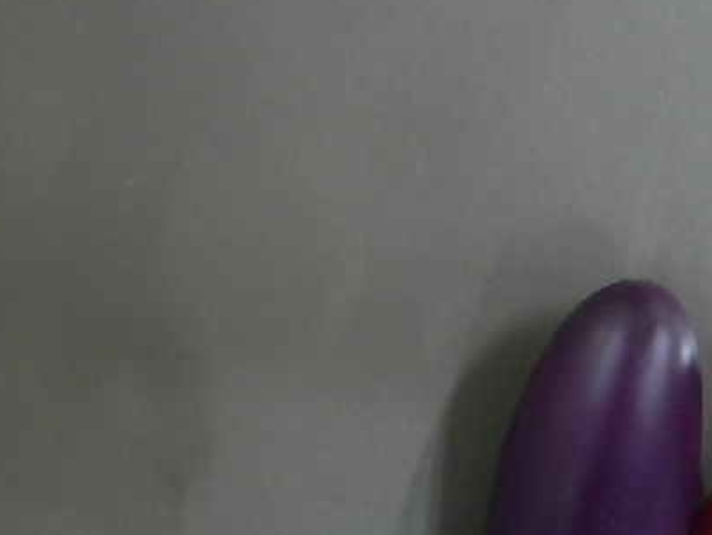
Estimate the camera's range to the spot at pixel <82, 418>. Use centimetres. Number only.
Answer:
17.9
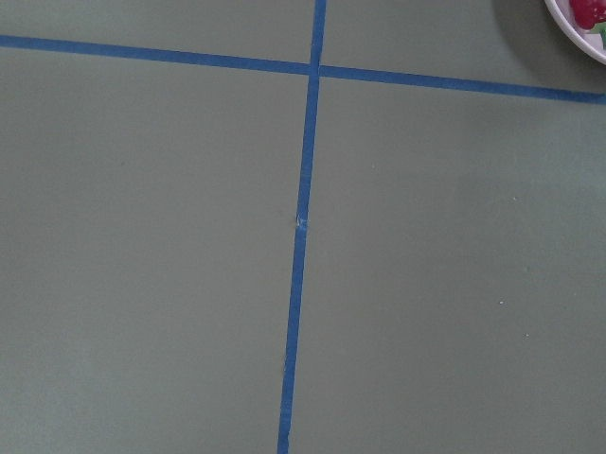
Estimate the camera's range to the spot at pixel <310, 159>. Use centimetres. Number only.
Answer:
38.8
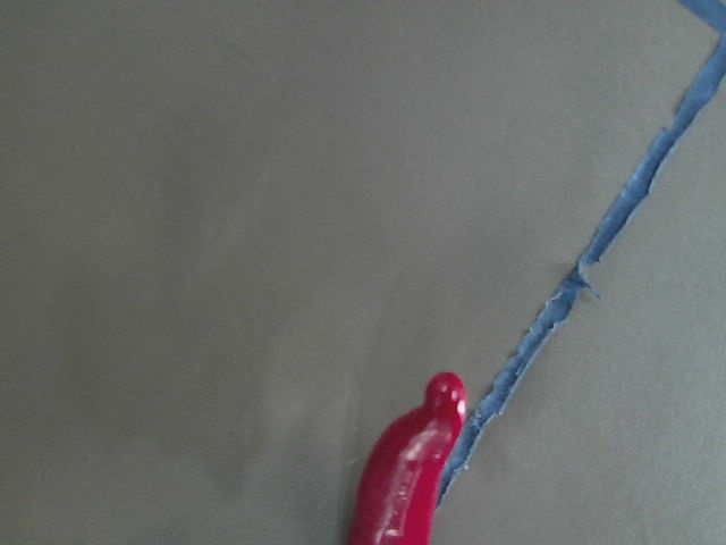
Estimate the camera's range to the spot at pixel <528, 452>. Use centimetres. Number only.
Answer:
18.6
